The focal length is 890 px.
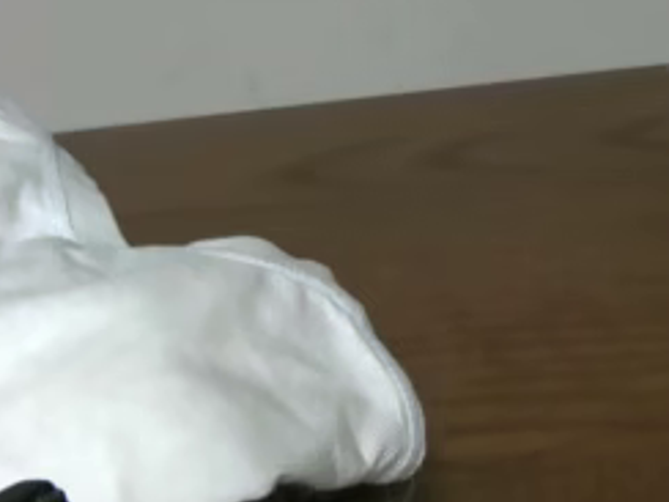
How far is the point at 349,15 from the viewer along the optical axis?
0.59m

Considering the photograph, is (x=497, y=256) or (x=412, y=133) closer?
(x=497, y=256)

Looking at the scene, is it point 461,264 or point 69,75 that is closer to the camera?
point 461,264

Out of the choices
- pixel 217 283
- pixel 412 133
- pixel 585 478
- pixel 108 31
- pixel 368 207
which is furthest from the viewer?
pixel 108 31

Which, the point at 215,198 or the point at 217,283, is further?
the point at 215,198

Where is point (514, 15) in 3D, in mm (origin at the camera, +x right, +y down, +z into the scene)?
(122, -160, 589)

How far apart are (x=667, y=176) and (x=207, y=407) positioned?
339mm

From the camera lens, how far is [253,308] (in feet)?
0.84

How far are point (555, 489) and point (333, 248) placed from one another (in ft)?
0.63

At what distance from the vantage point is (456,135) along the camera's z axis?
548 mm

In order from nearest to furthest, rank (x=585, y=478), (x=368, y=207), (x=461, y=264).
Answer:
(x=585, y=478)
(x=461, y=264)
(x=368, y=207)

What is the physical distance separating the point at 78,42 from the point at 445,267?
1.024ft

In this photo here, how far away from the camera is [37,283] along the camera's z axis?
0.837ft

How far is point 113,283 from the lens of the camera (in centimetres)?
25.3

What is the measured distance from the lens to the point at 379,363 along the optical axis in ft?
0.85

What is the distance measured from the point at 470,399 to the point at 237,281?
131 mm

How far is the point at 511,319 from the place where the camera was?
0.39 m

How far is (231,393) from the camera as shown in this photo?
0.23 metres

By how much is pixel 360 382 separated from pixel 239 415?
0.136ft

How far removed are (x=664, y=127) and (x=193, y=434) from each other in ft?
1.32

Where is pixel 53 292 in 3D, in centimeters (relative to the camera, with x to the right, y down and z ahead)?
(-7.1, 1.0, 25.0)

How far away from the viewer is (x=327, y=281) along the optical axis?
10.88 inches

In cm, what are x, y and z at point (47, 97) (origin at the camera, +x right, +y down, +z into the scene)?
(-18.5, -10.2, 62.7)
